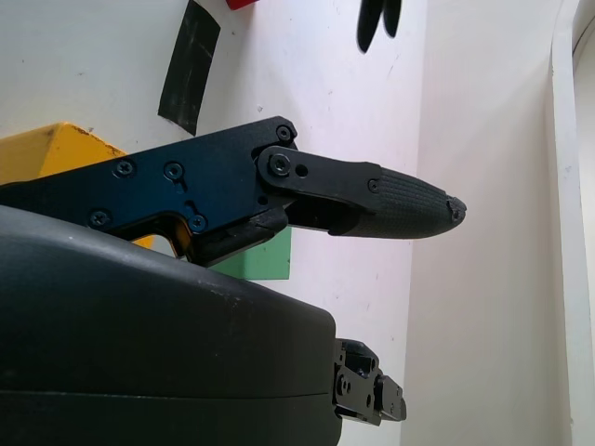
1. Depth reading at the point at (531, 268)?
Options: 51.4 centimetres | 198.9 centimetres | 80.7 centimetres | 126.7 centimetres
80.7 centimetres
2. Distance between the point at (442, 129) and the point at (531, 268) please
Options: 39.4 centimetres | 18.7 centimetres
39.4 centimetres
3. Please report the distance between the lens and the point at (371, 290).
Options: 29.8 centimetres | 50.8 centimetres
50.8 centimetres
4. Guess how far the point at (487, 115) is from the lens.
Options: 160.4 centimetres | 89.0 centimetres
89.0 centimetres
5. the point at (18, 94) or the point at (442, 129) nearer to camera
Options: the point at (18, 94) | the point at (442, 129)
the point at (18, 94)
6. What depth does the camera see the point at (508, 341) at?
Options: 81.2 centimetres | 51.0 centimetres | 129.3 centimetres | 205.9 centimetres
81.2 centimetres
